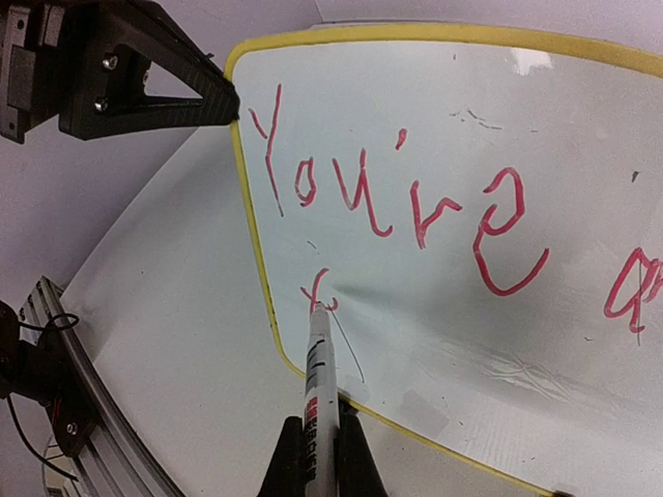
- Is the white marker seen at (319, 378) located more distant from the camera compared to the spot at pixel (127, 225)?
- No
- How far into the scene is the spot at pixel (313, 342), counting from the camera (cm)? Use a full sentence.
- Looking through the camera, the spot at pixel (313, 342) is about 12.9 cm away.
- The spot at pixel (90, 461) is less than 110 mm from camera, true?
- No
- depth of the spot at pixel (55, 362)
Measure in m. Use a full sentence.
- The distance between the lens and the spot at pixel (55, 362) is 0.323 m.
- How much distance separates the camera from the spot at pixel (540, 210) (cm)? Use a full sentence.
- The range from the camera to the spot at pixel (540, 210) is 9.1 cm.
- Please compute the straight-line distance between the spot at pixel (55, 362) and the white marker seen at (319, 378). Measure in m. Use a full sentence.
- The real-world distance between the spot at pixel (55, 362) and the white marker seen at (319, 378) is approximately 0.393 m.
